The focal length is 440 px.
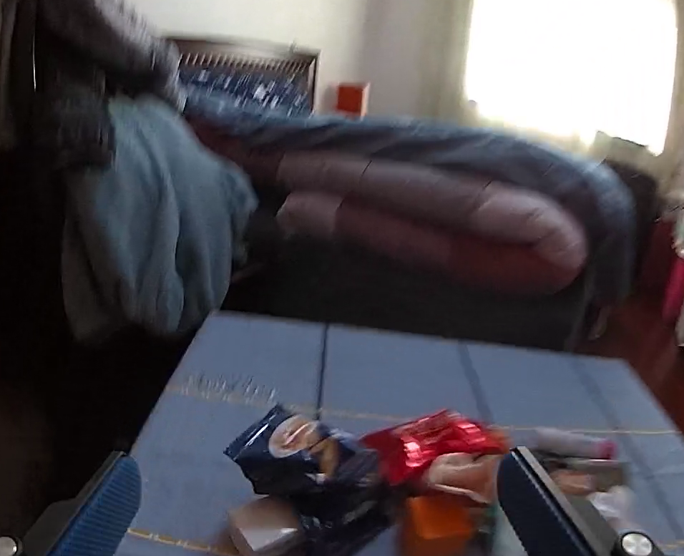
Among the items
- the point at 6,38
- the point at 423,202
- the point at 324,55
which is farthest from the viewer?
the point at 324,55

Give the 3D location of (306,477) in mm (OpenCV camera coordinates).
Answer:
(-21, 121, 249)

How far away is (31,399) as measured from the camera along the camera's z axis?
102.9 cm

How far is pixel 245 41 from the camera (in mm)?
2339

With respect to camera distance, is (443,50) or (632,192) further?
(443,50)

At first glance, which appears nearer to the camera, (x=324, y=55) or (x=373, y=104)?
(x=324, y=55)

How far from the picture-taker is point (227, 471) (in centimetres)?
30.5

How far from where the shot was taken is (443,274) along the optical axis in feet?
2.271

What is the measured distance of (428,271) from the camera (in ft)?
2.320

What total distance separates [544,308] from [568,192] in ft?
0.599

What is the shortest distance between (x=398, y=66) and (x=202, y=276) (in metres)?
3.195

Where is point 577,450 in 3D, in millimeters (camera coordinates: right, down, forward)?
(221, 152, 342)

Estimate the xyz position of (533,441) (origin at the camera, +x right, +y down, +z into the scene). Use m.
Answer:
(0.185, 0.151, 0.370)

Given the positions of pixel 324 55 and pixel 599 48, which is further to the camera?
pixel 324 55

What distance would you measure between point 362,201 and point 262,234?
22.1cm

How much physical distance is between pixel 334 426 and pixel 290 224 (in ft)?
1.761

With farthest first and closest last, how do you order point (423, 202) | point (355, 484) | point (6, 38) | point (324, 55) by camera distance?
point (324, 55), point (423, 202), point (6, 38), point (355, 484)

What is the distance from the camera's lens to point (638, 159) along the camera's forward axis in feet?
8.050

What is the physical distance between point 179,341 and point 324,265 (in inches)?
12.19

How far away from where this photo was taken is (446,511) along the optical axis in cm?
25.1

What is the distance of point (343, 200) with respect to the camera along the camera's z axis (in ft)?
2.602

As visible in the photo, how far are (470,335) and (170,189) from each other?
51.0cm

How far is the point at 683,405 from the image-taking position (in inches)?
52.03
